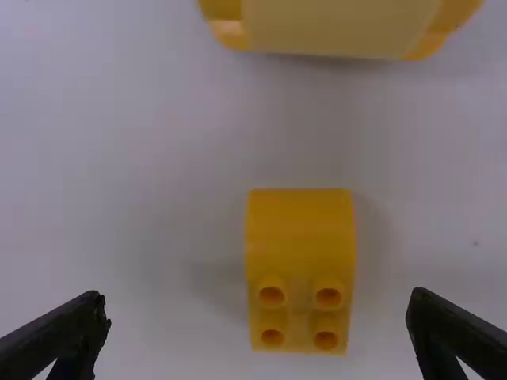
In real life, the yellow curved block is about 5.1 cm long.
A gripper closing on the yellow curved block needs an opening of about 3.0 cm.
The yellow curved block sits 8.5 cm from the camera.
